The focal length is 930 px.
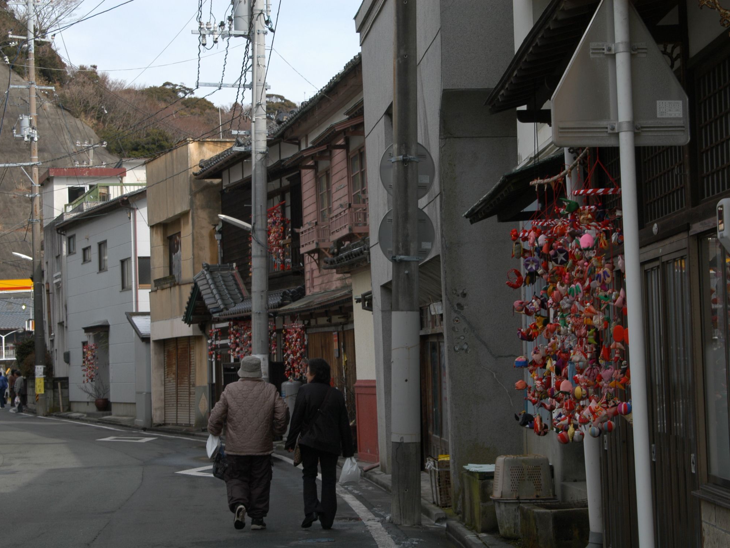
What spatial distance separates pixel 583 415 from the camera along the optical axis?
5.85 meters

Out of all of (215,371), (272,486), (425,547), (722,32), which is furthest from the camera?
(215,371)

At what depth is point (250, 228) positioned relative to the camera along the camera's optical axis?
19.7 metres

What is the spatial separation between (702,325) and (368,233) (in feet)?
41.7

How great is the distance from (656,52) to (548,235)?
6.70 feet

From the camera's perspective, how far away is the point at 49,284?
156ft

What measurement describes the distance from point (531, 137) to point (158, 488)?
7.25m

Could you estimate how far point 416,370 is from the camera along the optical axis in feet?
31.8

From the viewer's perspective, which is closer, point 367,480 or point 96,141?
point 367,480

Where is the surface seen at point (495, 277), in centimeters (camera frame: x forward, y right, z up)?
(1112, 156, -5)

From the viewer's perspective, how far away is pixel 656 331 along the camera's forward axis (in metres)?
6.32

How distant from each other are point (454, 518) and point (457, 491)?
1.26 ft

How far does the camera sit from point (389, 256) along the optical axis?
9770 millimetres

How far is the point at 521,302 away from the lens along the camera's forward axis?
697cm

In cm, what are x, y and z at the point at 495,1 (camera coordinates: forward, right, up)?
(1123, 158, 329)

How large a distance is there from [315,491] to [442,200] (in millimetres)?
3774

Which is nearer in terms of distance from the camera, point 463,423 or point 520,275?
point 520,275

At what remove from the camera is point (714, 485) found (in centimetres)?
542

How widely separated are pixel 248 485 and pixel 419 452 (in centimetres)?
181

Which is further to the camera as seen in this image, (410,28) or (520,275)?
(410,28)

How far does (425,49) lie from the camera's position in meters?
12.1

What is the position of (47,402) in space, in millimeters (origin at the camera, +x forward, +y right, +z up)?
(41432, -14031, -5680)

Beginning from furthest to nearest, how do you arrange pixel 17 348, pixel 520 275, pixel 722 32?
pixel 17 348
pixel 520 275
pixel 722 32
